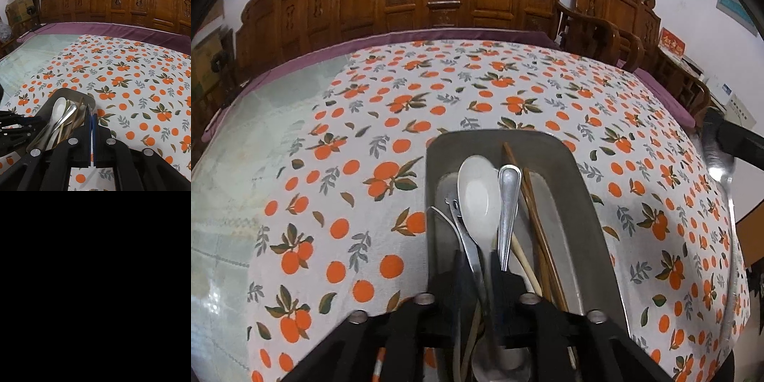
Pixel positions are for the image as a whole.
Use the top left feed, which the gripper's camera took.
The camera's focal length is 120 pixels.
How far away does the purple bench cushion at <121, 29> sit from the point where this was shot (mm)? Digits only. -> 934
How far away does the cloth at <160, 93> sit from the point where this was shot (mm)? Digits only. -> 324
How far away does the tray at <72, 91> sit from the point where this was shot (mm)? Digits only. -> 304
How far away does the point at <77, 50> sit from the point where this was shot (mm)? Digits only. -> 539
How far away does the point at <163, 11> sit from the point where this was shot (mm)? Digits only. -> 768
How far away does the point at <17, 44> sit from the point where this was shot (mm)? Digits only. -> 1357
